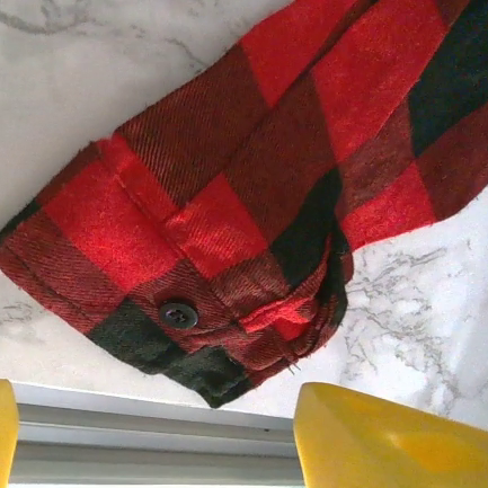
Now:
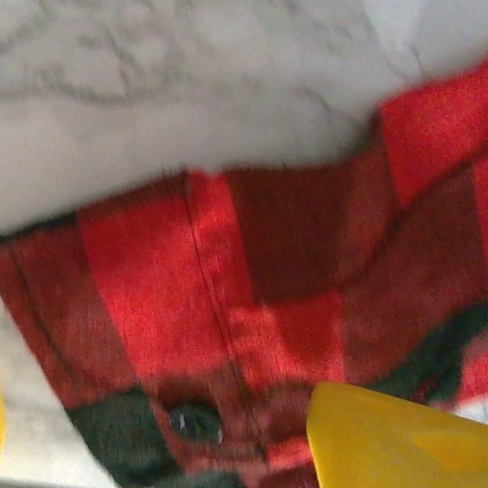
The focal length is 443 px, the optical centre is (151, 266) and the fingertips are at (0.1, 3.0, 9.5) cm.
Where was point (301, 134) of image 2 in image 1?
[174, 75]
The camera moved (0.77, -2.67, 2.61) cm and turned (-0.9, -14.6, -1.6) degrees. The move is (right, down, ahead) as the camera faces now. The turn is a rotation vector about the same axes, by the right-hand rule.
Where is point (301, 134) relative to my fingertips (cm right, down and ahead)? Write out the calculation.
In image 1: (174, 75)
Lens distortion: small
Without the rotation = (174, 75) rotated by (0.9, 14.6, 1.6) degrees = (298, 59)
Parallax in y = 59 - 134 = -75 px
Pixels from centre = 59 - 266 = -207 px
Depth = (focal length × move down - pixels from centre × move ahead) / parallax = (443 × (-2.67) - (-207) × 2.61) / (-75) = (-1182.81 - (-540.27)) / (-75) = -642.54 / (-75) = 8.6 cm
Right of the camera = (x - centre x) × depth / focal length = (301 - 151) × 8.6 / 443 = 2.9 cm
Down from the camera = (y - centre y) × depth / focal length = (134 - 266) × 8.6 / 443 = -2.6 cm
From the fingertips = (right, down, depth) - fingertips = (2.9, -2.6, 8.6) - (0.1, 3.0, 9.5) = (2.8, -5.6, -0.9) cm
Between the fingers? no
